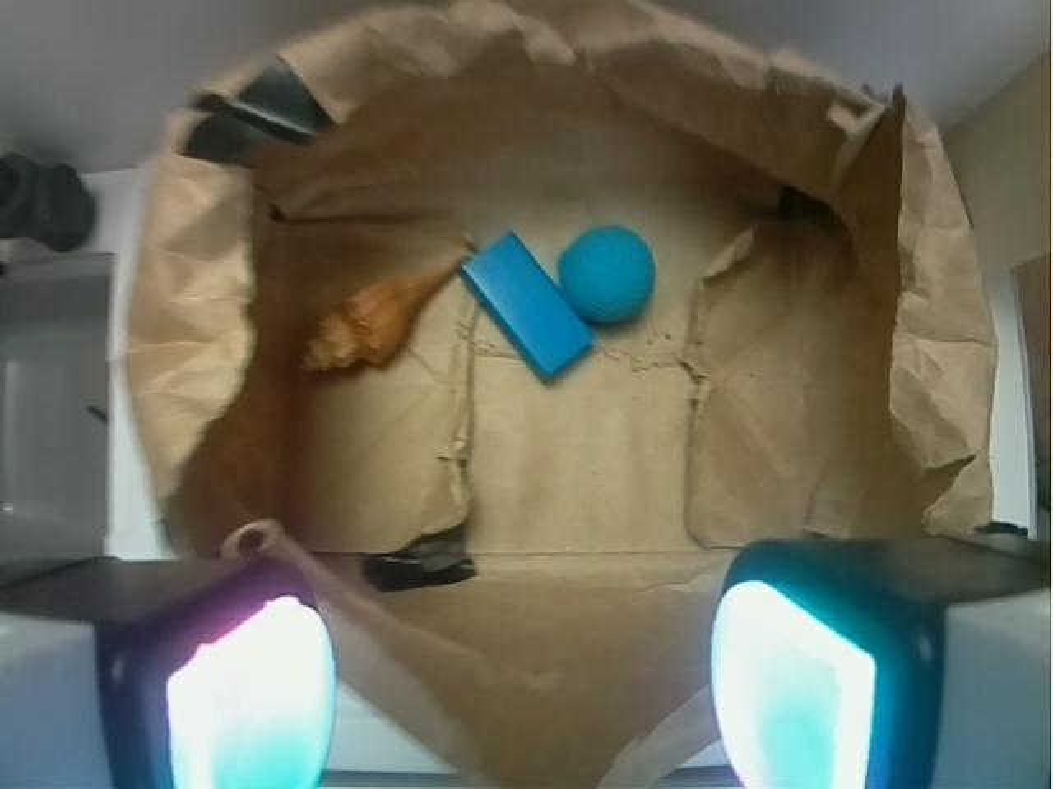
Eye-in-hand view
Does the teal ball at <609, 267> stretch wider than 8 centimetres?
1) No 2) Yes
Answer:
1
Okay, and how long is the blue block at <505, 278>?
1) 8.9 centimetres 2) 6.1 centimetres
Answer:
2
Can I get the width of the blue block at <505, 278>?
1) 3.0 centimetres 2) 5.6 centimetres
Answer:
1
